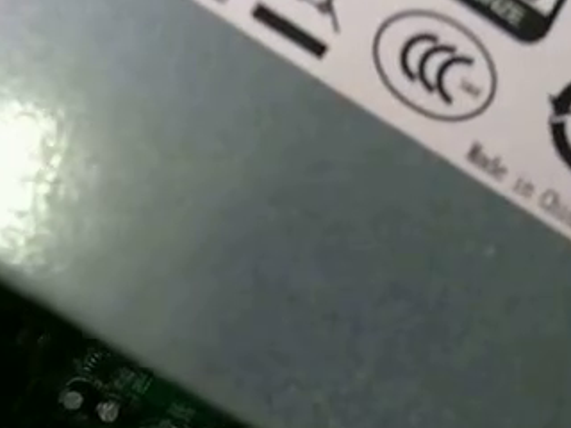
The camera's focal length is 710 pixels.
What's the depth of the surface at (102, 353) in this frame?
0.174 m
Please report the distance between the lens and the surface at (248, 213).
0.040 m
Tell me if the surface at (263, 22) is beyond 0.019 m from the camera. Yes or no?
yes
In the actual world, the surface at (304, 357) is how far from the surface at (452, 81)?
0.019 m
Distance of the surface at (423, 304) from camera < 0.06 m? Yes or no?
yes
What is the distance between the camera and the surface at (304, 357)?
0.039 m
